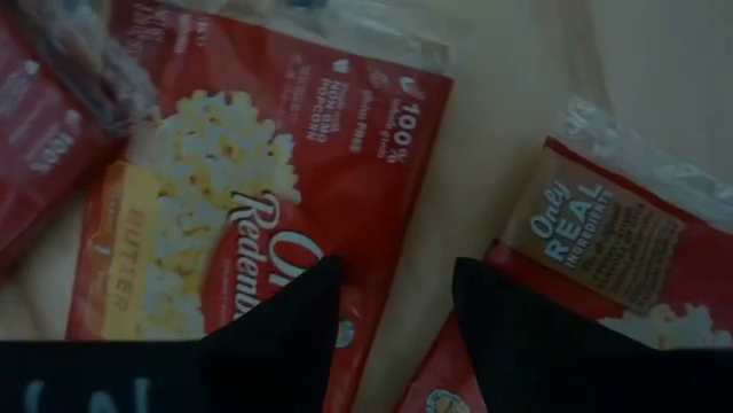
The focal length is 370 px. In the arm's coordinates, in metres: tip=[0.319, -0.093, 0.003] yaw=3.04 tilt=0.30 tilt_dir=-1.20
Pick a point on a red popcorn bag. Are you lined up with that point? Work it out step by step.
Red popcorn bag: pixel (266, 178)
Spot straight below the gripper: (404, 267)
Offset right in the picture ~ -0.039 m
Offset up in the picture ~ 0.028 m
Picture right, in the arm's axes = (cos(yaw), sin(yaw)) = (cos(3.04), sin(3.04)) = (-0.995, 0.101)
Picture up, in the arm's axes = (-sin(yaw), cos(yaw)) = (-0.101, -0.995)
Move = offset right * picture right + offset up * picture up = -0.039 * (-0.995, 0.101) + 0.028 * (-0.101, -0.995) = (0.036, -0.032) m
Goal = tip + move = (0.319, -0.093) + (0.036, -0.032) = (0.355, -0.125) m
Distance to move = sqrt(0.036**2 + (-0.032)**2) = 0.048 m
Lined up (within 0.02 m)? 0.048 >= 0.02, so no
